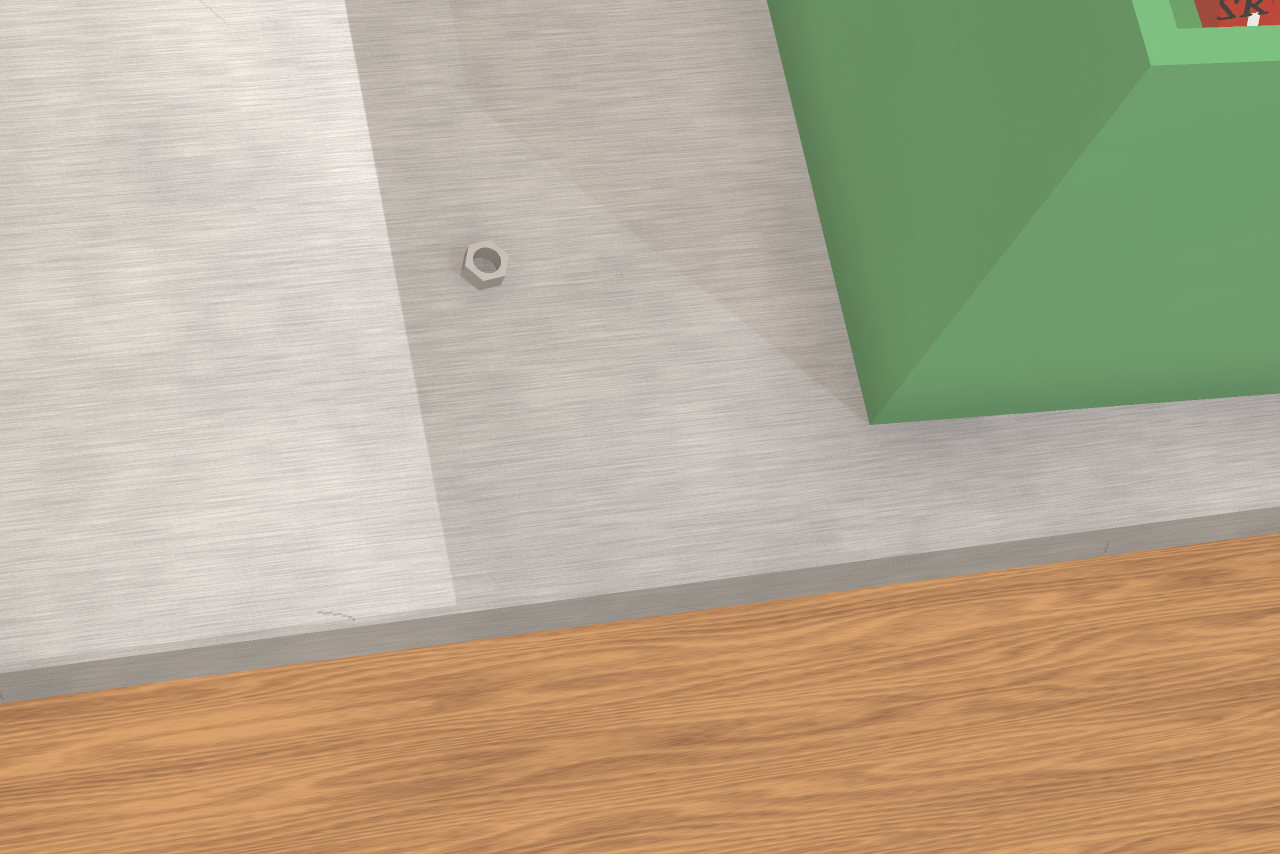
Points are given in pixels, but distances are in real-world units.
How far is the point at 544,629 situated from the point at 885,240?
0.16 meters

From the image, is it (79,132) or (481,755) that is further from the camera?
(481,755)

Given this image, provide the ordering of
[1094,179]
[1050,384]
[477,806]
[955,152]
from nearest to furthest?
[1094,179]
[955,152]
[1050,384]
[477,806]

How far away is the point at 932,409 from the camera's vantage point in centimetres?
100.4

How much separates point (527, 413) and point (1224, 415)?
234 millimetres

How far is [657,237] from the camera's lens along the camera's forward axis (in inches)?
39.93

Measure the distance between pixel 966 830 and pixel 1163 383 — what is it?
0.69 meters

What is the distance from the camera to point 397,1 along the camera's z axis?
1025mm

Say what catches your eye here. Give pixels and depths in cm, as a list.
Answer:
- nut (487, 253): 99.2 cm

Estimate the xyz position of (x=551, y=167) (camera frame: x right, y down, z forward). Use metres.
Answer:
(-0.028, -0.082, 1.015)

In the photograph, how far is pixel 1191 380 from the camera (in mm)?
1026

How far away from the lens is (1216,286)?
957 millimetres

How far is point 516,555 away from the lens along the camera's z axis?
0.95 m

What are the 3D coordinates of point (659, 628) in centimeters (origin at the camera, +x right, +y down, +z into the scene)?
(1.0, 10.5, 167.2)

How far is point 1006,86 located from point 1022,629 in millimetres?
865

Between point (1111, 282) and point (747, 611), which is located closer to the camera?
point (1111, 282)

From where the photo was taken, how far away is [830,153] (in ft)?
3.35

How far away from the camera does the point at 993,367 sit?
38.66 inches
